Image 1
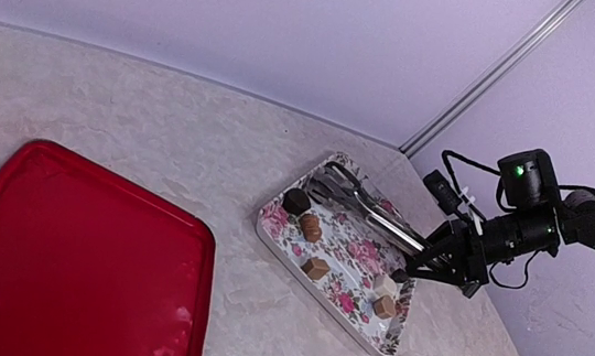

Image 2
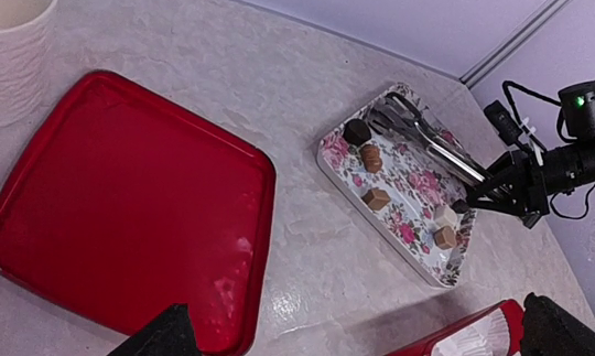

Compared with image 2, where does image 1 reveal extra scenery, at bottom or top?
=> top
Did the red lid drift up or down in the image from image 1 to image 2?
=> up
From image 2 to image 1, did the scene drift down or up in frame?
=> down
